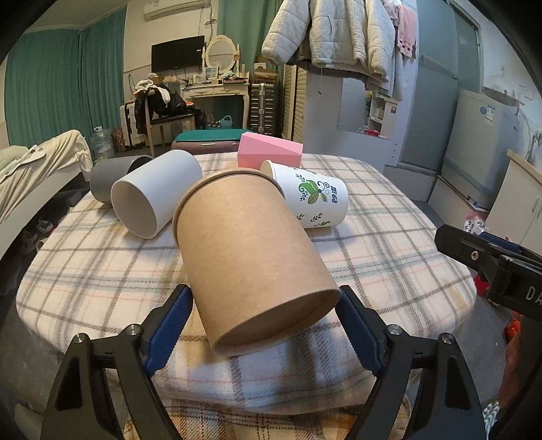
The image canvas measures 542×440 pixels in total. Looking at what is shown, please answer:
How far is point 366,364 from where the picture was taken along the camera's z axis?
64 mm

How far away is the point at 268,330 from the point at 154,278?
0.11m

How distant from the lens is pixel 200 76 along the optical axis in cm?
190.5

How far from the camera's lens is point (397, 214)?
25.4cm

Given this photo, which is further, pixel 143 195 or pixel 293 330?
pixel 143 195

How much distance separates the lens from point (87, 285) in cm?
14.4

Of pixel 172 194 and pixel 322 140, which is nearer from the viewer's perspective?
pixel 172 194

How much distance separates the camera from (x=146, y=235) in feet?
0.64

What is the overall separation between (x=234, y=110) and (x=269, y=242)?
8.086ft

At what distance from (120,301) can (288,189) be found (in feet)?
0.57

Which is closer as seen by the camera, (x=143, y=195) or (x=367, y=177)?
(x=143, y=195)

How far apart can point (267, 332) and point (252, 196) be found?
7.9 centimetres

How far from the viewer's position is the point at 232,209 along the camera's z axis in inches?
4.17

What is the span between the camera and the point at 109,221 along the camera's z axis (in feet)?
0.73

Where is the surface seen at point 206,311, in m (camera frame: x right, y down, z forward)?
(-0.026, 0.037, 0.089)

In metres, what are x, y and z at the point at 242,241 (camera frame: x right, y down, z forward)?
(-0.010, 0.004, 0.095)

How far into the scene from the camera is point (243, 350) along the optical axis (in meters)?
0.11

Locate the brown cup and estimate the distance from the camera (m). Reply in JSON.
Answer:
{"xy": [251, 257], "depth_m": 0.089}
